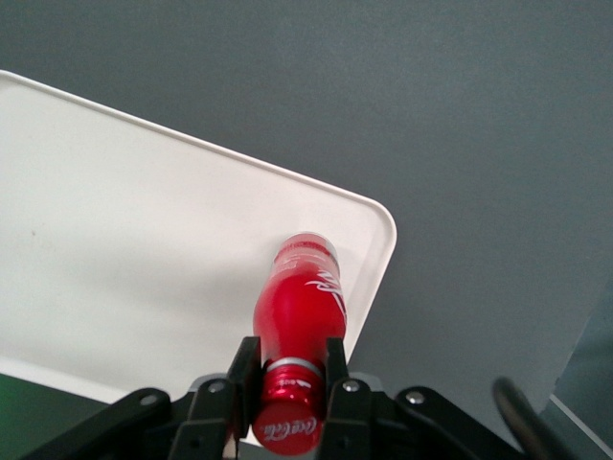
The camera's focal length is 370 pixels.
Measured from the camera, the tray at (115, 259) sits behind the coke bottle at (299, 312) by 0.162 metres.
Pixel (14, 314) is at a depth of 0.324 metres.
By my estimate, pixel (168, 65) is 0.295 metres from the camera.
Comparing how far pixel (473, 377) and pixel (498, 48) are from the camera, the farther is pixel (473, 377).
The distance from the camera to pixel (481, 390) comes out to 0.350 metres.
The distance from the camera to pixel (409, 273) comes out to 0.329 metres.
The distance from the camera to pixel (81, 418) is 0.337 metres.
